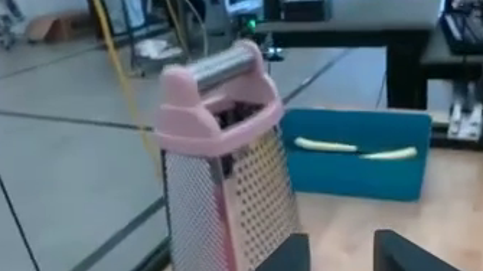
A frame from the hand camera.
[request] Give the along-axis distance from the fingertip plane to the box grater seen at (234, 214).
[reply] 27.1 cm from the fingertips.
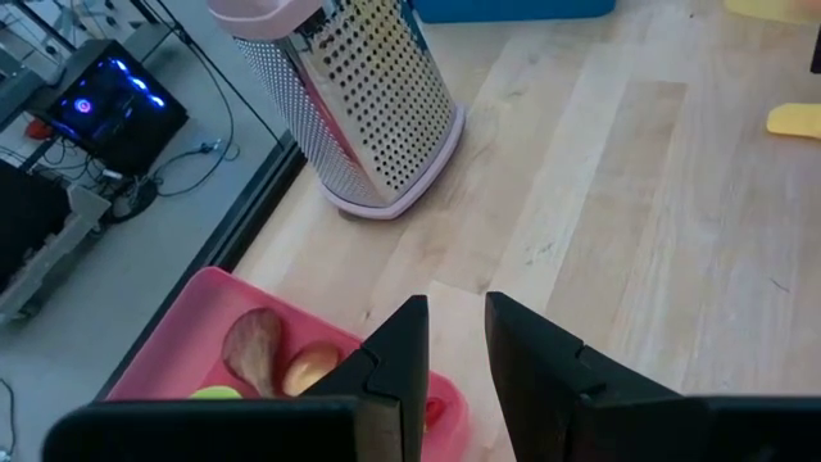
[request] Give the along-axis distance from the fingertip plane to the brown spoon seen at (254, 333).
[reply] 21.5 cm from the fingertips.
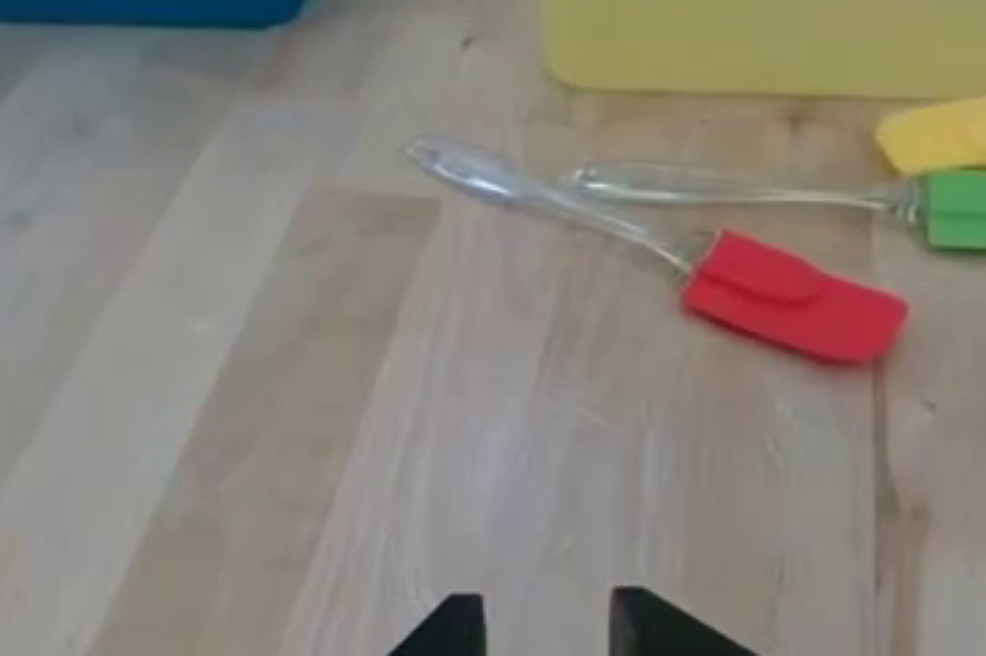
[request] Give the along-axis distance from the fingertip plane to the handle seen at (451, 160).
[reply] 24.7 cm from the fingertips.
